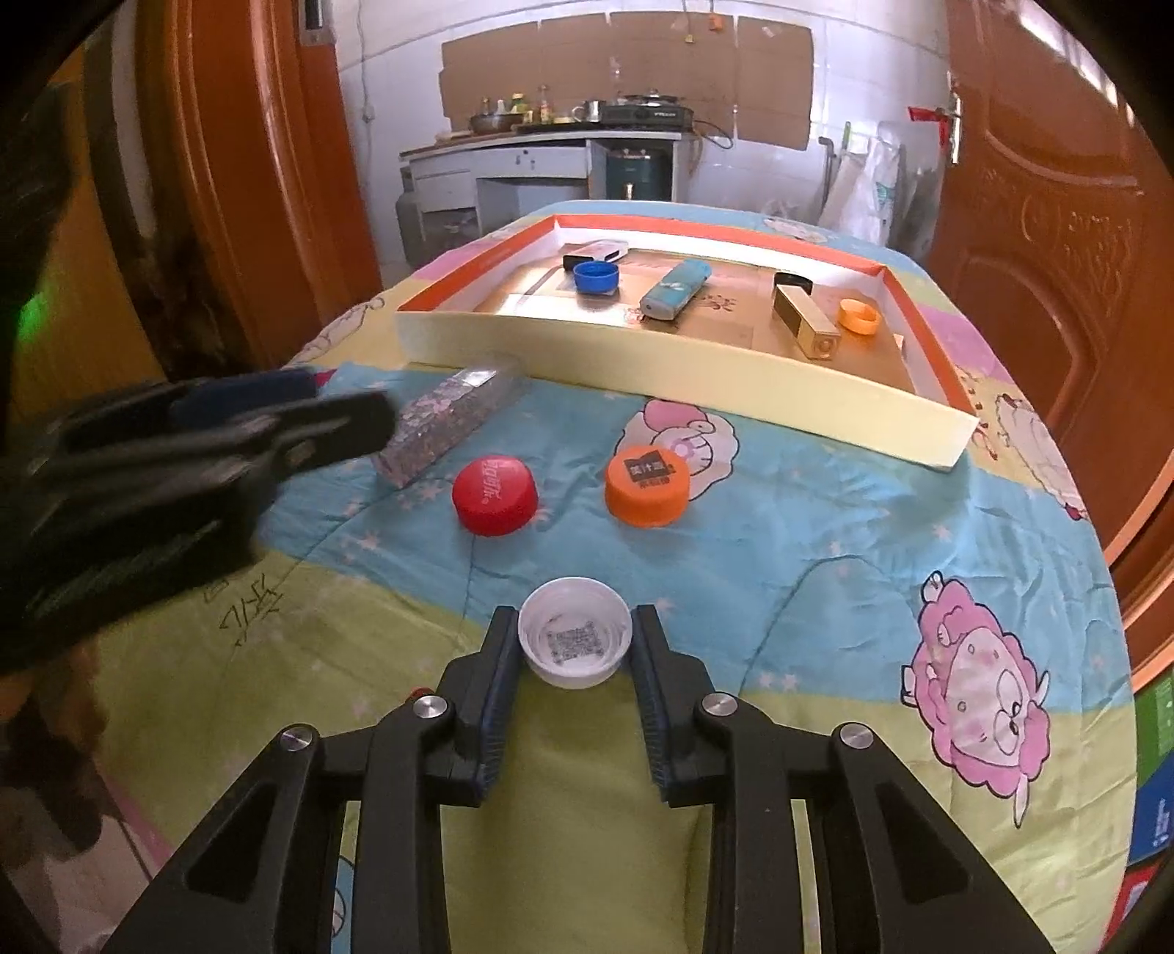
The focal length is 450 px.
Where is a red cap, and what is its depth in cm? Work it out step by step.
Pixel: (494, 494)
Opposite edges: (454, 509), (534, 482)
Span in pixels = √((534 - 454)² + (509 - 482)²) = 84 px
Actual span ≈ 2.9 cm
Distance from the camera = focal length · actual span / span in pixels = 450 · 2.9 / 84 = 15.5 cm
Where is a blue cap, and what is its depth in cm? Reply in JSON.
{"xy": [596, 277], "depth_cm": 26.6}
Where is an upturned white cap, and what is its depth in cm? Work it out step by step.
Pixel: (574, 646)
Opposite edges: (564, 577), (586, 688)
Span in pixels = √((586 - 564)² + (688 - 577)²) = 113 px
Actual span ≈ 3.1 cm
Distance from the camera = focal length · actual span / span in pixels = 450 · 3.1 / 113 = 12.3 cm
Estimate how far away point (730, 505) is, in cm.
15.6
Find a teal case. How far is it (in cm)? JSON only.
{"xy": [676, 290], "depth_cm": 25.1}
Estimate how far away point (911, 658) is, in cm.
10.9
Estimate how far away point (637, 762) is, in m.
0.102
